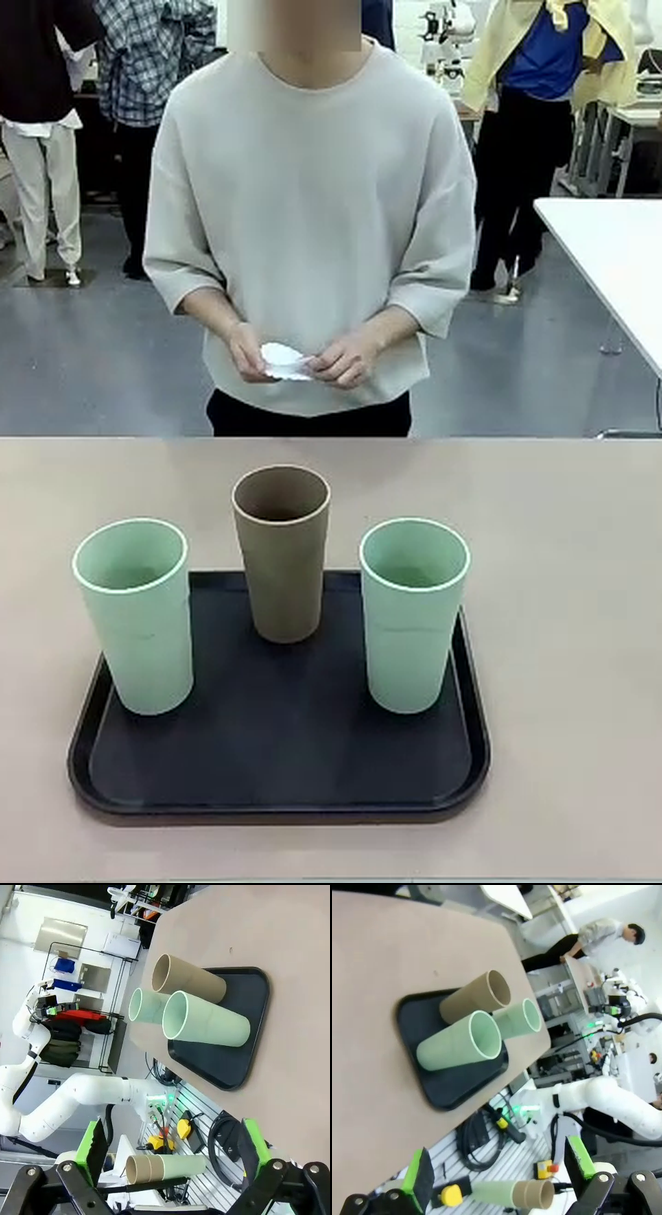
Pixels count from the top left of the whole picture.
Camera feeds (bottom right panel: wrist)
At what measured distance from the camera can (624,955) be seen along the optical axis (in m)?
3.67

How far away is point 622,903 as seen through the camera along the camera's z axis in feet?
9.85

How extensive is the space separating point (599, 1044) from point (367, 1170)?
2437 millimetres

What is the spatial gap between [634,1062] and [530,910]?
9.207ft

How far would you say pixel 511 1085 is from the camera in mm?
1060

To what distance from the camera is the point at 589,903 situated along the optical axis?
10.172 ft

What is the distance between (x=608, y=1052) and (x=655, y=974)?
2060mm

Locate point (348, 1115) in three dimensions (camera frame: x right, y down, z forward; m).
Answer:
(-0.238, 0.105, 0.344)

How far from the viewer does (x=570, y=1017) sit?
215.1 centimetres

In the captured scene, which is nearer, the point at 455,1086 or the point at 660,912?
the point at 455,1086

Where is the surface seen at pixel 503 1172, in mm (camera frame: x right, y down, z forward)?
(25, 442, 838)

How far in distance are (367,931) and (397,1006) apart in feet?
0.61

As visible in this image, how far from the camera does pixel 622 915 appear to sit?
10.825ft

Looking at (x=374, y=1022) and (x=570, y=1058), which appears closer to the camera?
(x=374, y=1022)

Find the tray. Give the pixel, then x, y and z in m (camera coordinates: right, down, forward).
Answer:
(447, 1087), at (-0.108, 0.083, 0.542)

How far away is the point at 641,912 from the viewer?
3220 millimetres

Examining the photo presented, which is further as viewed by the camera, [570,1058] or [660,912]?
[660,912]

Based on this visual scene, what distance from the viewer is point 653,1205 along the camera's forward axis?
68 millimetres
